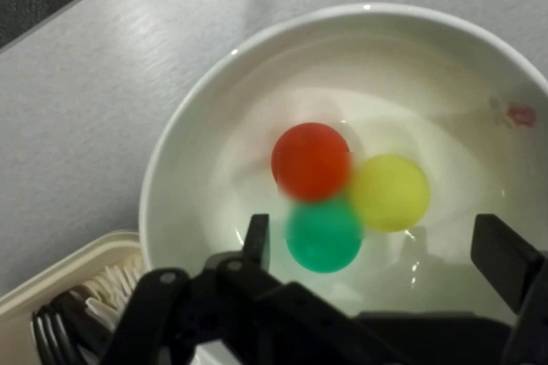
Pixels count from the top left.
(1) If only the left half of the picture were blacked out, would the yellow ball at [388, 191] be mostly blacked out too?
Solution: No
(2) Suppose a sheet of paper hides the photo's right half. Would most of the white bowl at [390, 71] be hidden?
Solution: Yes
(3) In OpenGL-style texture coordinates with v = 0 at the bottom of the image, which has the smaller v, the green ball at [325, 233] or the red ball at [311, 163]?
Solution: The green ball
